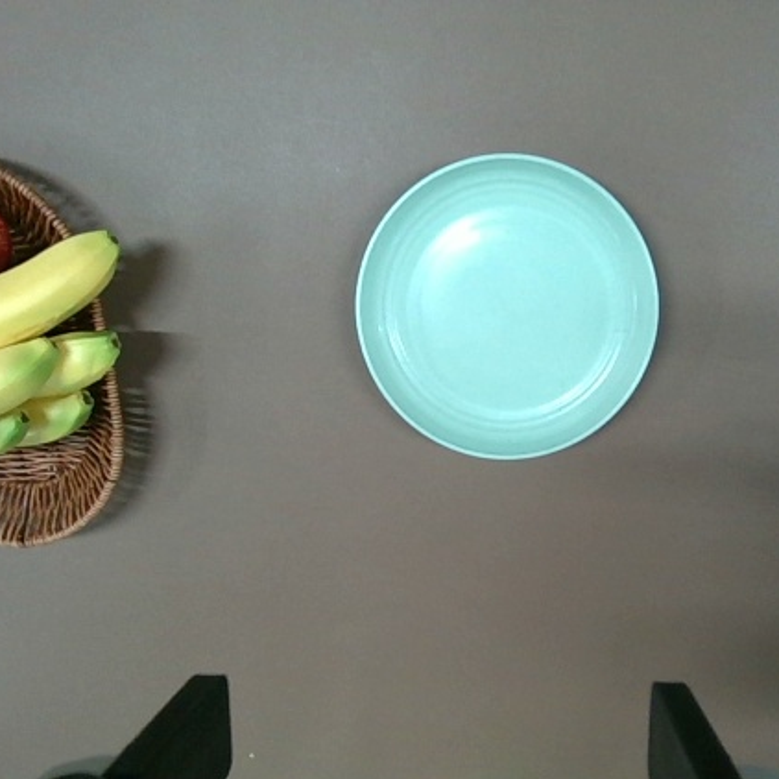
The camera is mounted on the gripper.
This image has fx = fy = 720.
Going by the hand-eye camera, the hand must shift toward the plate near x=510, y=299 up.
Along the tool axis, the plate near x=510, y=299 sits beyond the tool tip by 34.0 centimetres.
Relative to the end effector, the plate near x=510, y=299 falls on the right.
